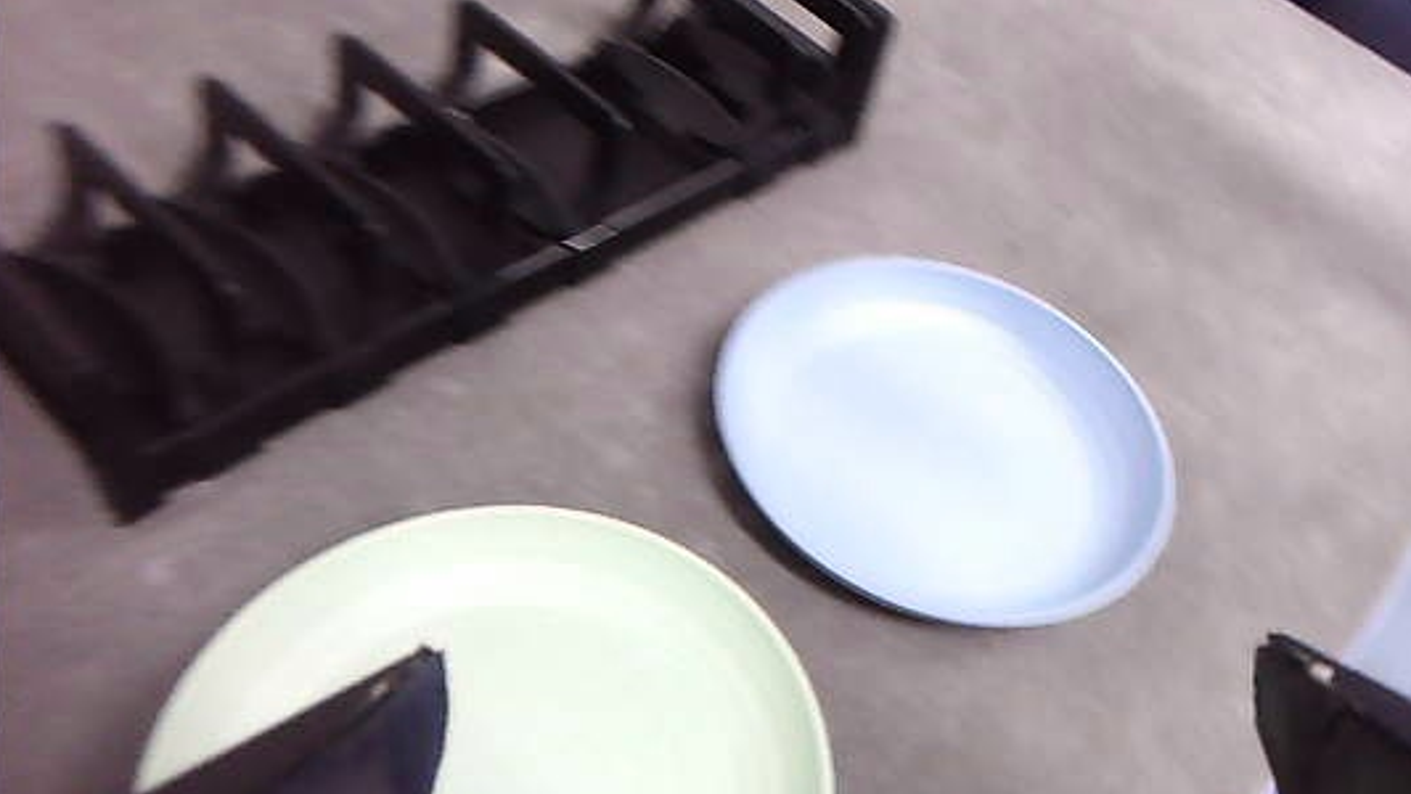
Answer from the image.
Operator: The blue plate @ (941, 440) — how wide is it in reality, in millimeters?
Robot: Probably around 205 mm.
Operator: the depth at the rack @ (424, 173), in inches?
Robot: Close to 21.0 in.
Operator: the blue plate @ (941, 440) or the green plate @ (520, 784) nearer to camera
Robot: Going with the green plate.
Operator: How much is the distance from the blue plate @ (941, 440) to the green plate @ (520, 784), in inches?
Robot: approx 9.2 in
